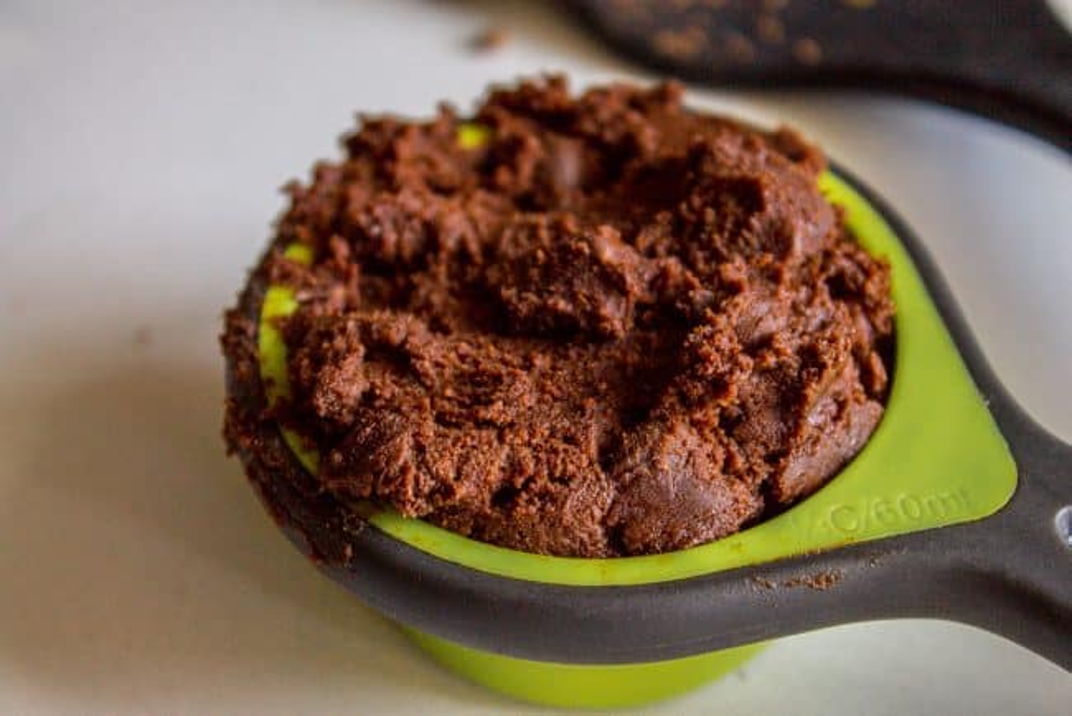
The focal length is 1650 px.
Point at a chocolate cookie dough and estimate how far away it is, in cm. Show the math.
Position in the image: (576, 320)
Endpoints: (235, 320), (888, 340)
Size in pixels = sqrt((888 - 235)**2 + (340 - 320)**2) = 653 px
True size ~ 6.0 cm
Depth = focal length * true size / size in pixels = 1650 * 6.0 / 653 = 15.2 cm
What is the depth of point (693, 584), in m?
0.139
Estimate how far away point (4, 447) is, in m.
0.179
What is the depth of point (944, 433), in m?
0.151
